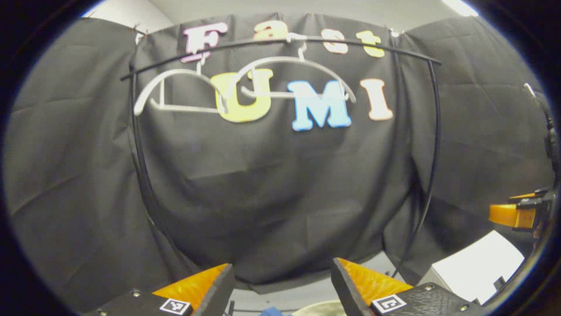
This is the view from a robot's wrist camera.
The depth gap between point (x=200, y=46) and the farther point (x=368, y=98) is 0.196 m.
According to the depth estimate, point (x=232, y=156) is 0.936 m from the camera.
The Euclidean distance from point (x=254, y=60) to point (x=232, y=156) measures 0.657 m.
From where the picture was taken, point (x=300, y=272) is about 1.050 m away.
